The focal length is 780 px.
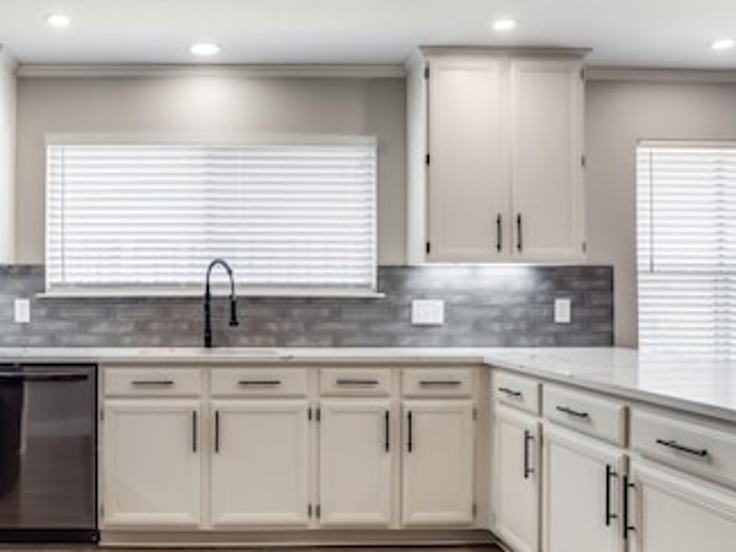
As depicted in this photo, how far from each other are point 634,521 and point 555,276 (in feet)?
6.96

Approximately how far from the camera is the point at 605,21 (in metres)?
3.72

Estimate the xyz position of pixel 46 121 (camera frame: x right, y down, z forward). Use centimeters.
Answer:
(-171, -82, 397)

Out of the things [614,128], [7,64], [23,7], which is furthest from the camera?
[614,128]

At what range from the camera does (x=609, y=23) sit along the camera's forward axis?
3756 millimetres

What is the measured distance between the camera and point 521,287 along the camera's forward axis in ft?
14.2

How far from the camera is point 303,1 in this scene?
128 inches

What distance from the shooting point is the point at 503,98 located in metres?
4.04

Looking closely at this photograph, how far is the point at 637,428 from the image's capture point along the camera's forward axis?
240 cm

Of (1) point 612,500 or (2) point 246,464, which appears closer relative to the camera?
(1) point 612,500

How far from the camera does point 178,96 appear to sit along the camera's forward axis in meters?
4.07

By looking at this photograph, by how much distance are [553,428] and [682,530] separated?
0.85 metres

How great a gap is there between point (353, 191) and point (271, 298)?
2.38 ft

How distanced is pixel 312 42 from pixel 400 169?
86 centimetres

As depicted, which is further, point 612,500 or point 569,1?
point 569,1

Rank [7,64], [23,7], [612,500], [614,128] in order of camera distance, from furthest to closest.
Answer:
1. [614,128]
2. [7,64]
3. [23,7]
4. [612,500]

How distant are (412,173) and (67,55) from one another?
73.6 inches

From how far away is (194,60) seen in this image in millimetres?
3977

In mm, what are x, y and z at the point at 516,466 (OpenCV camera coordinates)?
(604, 799, 3357)

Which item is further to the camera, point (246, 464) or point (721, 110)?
point (721, 110)

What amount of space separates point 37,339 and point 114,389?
763mm

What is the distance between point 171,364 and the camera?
346 centimetres

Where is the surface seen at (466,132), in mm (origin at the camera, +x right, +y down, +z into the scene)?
(466, -701, 3995)
